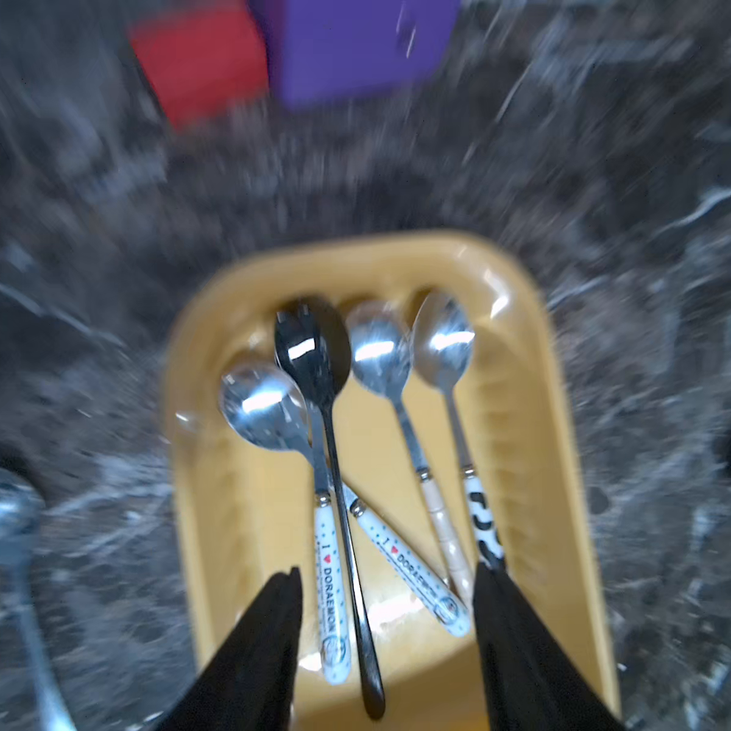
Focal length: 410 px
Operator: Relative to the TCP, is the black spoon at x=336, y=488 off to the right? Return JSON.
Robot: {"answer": false}
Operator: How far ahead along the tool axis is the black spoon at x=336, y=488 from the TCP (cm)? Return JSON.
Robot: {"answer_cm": 10.4}
